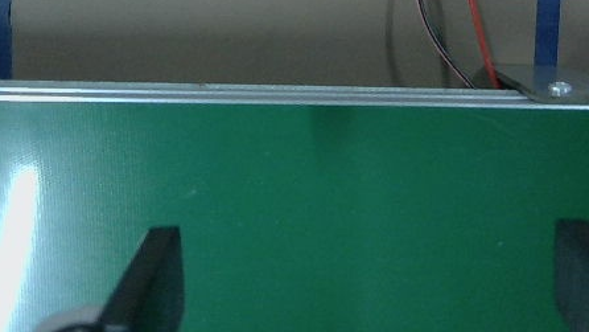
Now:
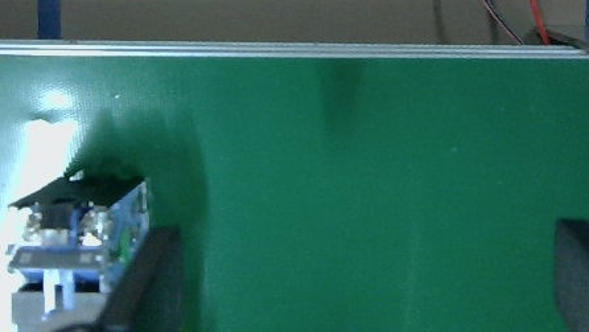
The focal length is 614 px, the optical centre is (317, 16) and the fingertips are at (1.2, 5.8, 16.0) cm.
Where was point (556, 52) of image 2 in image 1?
[506, 98]
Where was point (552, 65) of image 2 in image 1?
[505, 113]
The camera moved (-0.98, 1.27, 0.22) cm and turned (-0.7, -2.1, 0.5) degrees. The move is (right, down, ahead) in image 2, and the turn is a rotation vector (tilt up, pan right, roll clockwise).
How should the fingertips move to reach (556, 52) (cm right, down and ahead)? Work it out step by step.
In image 1: (506, 98)
Lens distortion: small
Without the rotation = (506, 98) rotated by (0.7, 2.1, -0.5) degrees = (531, 90)
Disparity in y = 90 - 52 = 38 px
Pixels from centre = 90 - 16 = 74 px
Depth = (focal length · move down - pixels from centre · move ahead) / disparity = (614 · 1.27 - 74 · 0.22) / 38 = (779.78 - 16.28) / 38 = 763.5 / 38 = 20.1 cm
Right of the camera = (x - centre x) · depth / focal length = (556 - 317) · 20.1 / 614 = 7.8 cm
Down from the camera = (y - centre y) · depth / focal length = (52 - 16) · 20.1 / 614 = 1.2 cm
Offset = (right, down, depth) - fingertips = (7.8, 1.2, 20.1) - (1.2, 5.8, 16.0) = (6.6, -4.6, 4.1) cm
Between the fingers? no
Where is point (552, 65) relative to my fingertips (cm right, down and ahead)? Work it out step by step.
In image 1: (505, 113)
Lens distortion: small
Without the rotation = (505, 113) rotated by (0.7, 2.1, -0.5) degrees = (530, 105)
Disparity in y = 105 - 65 = 40 px
Pixels from centre = 105 - 16 = 89 px
Depth = (focal length · move down - pixels from centre · move ahead) / disparity = (614 · 1.27 - 89 · 0.22) / 40 = (779.78 - 19.58) / 40 = 760.2 / 40 = 19.0 cm
Right of the camera = (x - centre x) · depth / focal length = (552 - 317) · 19.0 / 614 = 7.3 cm
Down from the camera = (y - centre y) · depth / focal length = (65 - 16) · 19.0 / 614 = 1.5 cm
Offset = (right, down, depth) - fingertips = (7.3, 1.5, 19.0) - (1.2, 5.8, 16.0) = (6.1, -4.3, 3.0) cm
Between the fingers? no
